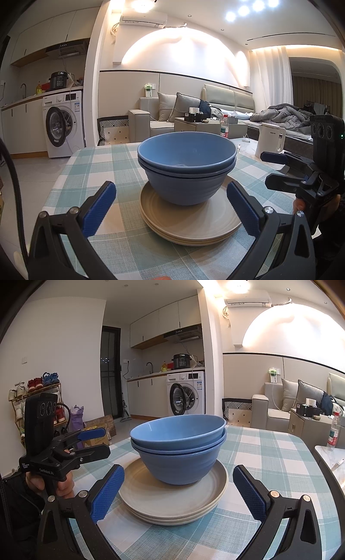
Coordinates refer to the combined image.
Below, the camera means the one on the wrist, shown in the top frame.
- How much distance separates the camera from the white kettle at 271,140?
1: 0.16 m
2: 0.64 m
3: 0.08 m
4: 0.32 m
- 2
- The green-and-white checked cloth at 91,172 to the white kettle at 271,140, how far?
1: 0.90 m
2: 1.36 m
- 1
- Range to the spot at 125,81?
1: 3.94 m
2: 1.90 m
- 2
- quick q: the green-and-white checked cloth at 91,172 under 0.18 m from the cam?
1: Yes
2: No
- 2
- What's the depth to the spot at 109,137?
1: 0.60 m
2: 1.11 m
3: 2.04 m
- 3
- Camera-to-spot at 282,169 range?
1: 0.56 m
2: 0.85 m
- 1
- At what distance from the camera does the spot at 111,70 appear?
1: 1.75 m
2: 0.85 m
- 1
